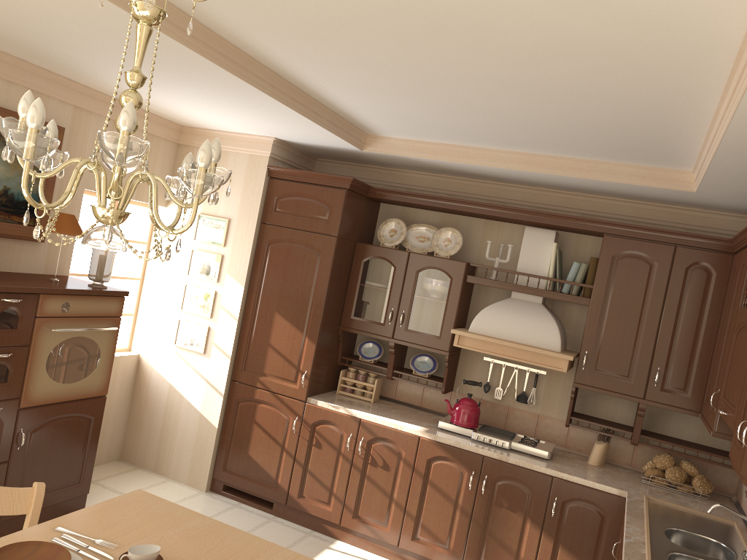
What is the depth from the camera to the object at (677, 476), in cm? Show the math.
Edge pixels: (664, 475), (687, 475)
Physical span across the line of sight: about 13.1 cm
Span in the image = 687 - 664 = 23 px
Focal length: about 650 px
Distance = focal length * physical span / span in the image = 650 * 13.1 / 23 = 370.2 cm
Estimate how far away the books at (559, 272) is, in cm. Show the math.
Edge pixels: (558, 247), (558, 292)
Physical span across the line of sight: about 29.1 cm
Span in the image = 292 - 247 = 45 px
Distance = focal length * physical span / span in the image = 650 * 29.1 / 45 = 420.3 cm
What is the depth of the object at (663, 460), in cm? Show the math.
Edge pixels: (653, 462), (674, 462)
Physical span across the line of sight: about 12.8 cm
Span in the image = 674 - 653 = 21 px
Distance = focal length * physical span / span in the image = 650 * 12.8 / 21 = 396.2 cm
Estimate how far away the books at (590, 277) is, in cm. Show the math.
Edge pixels: (594, 257), (586, 298)
Physical span across the line of sight: about 26.3 cm
Span in the image = sqrt((594 - 586)^2 + (298 - 257)^2) = 42 px
Distance = focal length * physical span / span in the image = 650 * 26.3 / 42 = 407.0 cm
